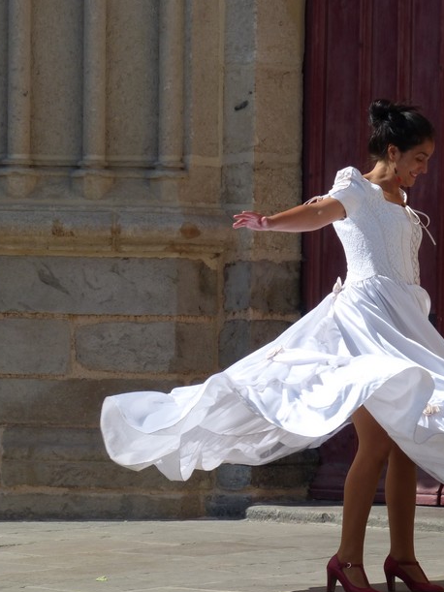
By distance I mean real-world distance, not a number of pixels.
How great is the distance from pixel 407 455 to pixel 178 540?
118 inches

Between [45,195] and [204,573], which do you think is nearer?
[204,573]

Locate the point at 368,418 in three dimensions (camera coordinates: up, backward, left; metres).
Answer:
(-0.40, -9.69, -0.48)

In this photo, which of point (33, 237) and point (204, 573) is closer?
point (204, 573)

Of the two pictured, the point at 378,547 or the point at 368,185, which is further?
the point at 378,547

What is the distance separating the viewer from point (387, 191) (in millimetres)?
10224

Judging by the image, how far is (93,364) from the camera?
1417 cm

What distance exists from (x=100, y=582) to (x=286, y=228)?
1505 mm

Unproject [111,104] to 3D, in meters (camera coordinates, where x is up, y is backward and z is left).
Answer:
(0.95, -14.53, 0.55)

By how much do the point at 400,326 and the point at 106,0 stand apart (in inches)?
191

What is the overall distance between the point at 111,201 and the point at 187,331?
2.42 ft

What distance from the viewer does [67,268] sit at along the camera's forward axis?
14247mm

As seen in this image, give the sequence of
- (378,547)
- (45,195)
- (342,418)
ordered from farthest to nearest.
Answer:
(45,195) → (378,547) → (342,418)

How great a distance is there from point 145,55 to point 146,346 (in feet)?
4.79

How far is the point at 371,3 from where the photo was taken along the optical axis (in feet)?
47.2

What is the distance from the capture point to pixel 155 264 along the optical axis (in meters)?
14.2

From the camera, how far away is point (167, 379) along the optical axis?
14.2m

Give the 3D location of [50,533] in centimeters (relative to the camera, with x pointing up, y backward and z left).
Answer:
(-106, -1310, 76)

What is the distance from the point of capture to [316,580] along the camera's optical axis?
34.0ft

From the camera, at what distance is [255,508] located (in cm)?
1405

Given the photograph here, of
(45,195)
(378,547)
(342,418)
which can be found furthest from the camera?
(45,195)

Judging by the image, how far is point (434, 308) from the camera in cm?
1420

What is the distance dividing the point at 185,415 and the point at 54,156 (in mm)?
5051
